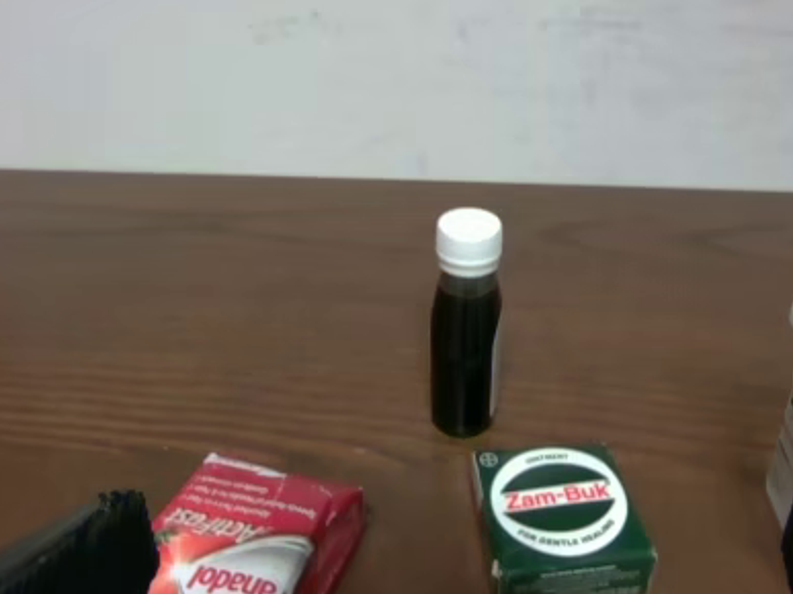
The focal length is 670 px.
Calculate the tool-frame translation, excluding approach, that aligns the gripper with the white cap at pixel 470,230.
Right by 0.3 inches, down by 1.4 inches.

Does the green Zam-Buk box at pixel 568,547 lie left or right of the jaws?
Right.

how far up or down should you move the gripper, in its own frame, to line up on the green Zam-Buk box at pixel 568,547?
Down by 5.3 inches.

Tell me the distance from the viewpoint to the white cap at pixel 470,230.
11.4 inches.

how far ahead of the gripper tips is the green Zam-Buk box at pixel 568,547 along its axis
4.6 inches.

